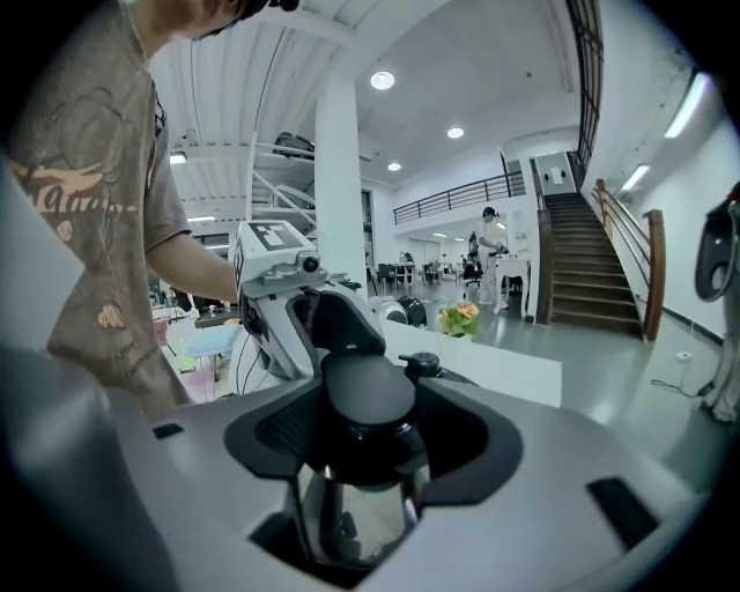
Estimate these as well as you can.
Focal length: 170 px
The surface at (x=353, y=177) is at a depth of 1.05 meters.
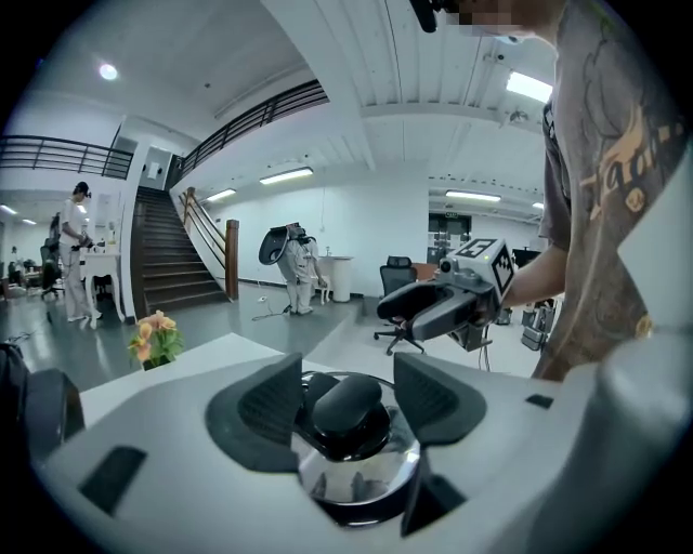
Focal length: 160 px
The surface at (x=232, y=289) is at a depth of 2.25 meters.
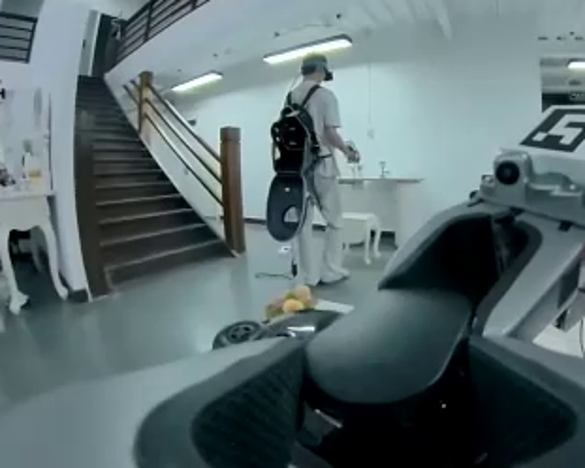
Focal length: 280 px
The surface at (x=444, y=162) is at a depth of 2.67 meters.
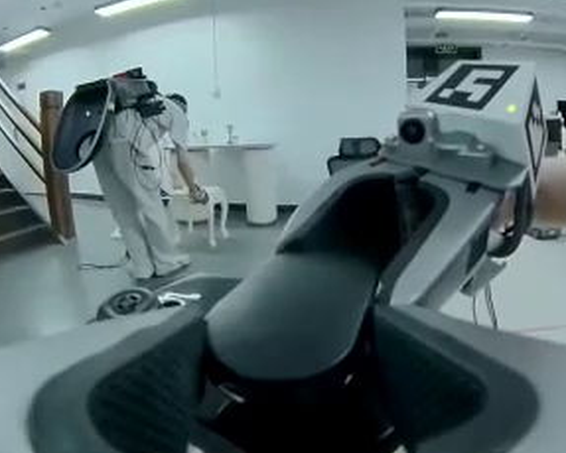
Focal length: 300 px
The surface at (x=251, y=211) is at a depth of 2.74 meters.
